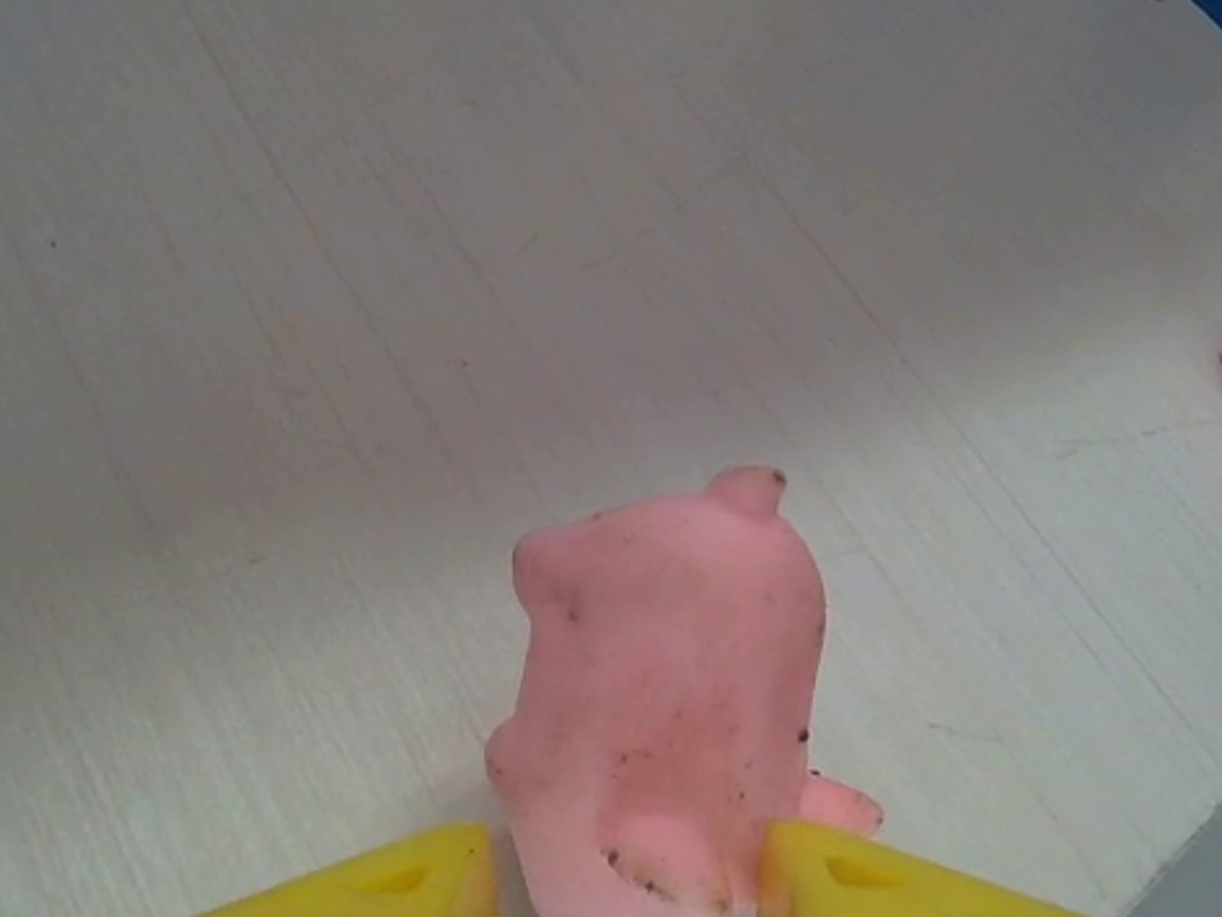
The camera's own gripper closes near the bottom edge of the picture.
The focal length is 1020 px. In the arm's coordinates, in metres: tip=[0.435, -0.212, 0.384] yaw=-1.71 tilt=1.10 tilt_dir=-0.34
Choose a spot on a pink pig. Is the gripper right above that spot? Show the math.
Pink pig: at (658, 731)
Going straight down, the gripper lands at: (626, 875)
Gap right in the picture: about -0.004 m
Gap up in the picture: about 0.007 m
Picture right, in the arm's axes = (cos(yaw), sin(yaw)) = (cos(-1.71), sin(-1.71)) = (-0.139, -0.990)
Picture up, in the arm's axes = (-sin(yaw), cos(yaw)) = (0.990, -0.139)
Move = gap right * picture right + gap up * picture up = -0.004 * (-0.139, -0.990) + 0.007 * (0.990, -0.139) = (0.007, 0.003) m
Goal = tip + move = (0.435, -0.212) + (0.007, 0.003) = (0.442, -0.209) m
Distance to move = sqrt(0.007^2 + 0.003^2) = 0.008 m
Lined up (within 0.02 m)? 0.008 < 0.02, so yes
